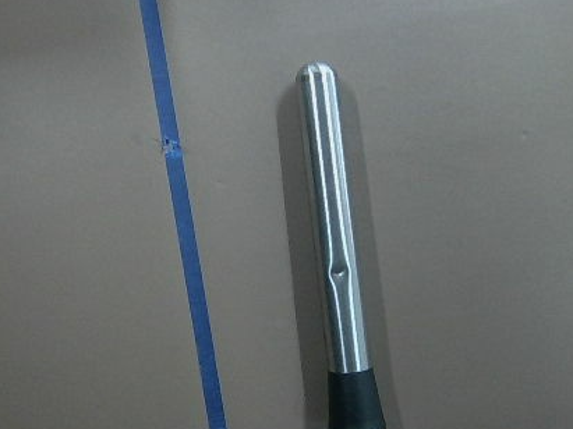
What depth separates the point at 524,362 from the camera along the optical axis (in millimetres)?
391

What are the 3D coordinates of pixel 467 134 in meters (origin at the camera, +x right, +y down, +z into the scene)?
(0.106, -0.047, 0.388)

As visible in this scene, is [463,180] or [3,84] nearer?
[3,84]

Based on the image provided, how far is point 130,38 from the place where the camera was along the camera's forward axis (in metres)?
0.36

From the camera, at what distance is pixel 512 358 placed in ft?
1.28

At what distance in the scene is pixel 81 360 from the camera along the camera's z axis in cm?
36.1

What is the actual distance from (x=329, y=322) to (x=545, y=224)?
0.473 feet

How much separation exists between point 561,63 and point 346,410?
0.787ft

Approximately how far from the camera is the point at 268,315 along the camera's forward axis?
37.3 cm

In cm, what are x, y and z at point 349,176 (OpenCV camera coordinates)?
(3.6, -2.2, 37.4)

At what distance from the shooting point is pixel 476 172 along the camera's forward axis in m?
0.39

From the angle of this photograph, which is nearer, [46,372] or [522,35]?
[46,372]

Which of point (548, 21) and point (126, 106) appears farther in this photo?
point (548, 21)

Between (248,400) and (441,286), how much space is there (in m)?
0.13

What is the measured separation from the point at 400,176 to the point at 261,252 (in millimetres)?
93

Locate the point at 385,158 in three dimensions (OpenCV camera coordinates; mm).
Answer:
(58, -33, 382)

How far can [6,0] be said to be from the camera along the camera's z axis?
1.172 ft

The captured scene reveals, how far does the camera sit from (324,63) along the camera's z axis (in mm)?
363

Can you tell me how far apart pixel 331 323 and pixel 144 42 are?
0.626 ft

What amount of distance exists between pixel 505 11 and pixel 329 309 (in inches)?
8.07

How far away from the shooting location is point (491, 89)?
390mm
